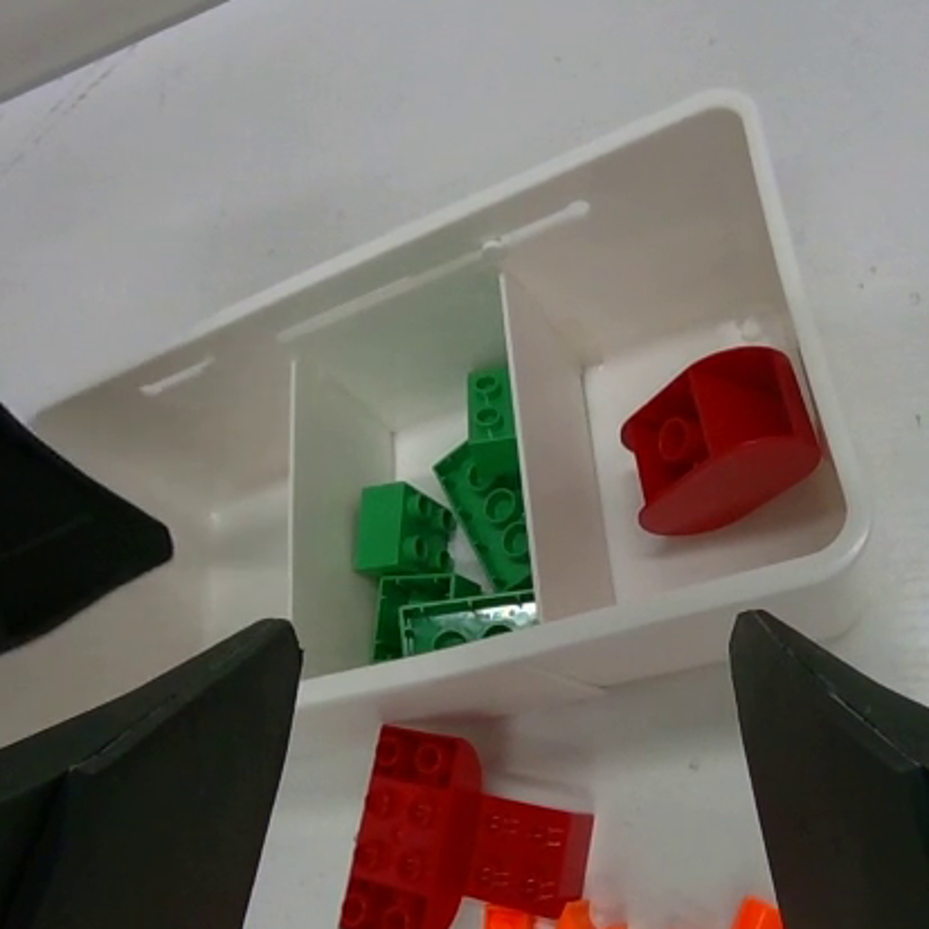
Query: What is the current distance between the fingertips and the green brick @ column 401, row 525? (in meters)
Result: Around 0.167 metres, I'd say.
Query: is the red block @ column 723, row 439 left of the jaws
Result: No.
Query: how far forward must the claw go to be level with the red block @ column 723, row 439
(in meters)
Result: 0.096 metres from the fingertips.
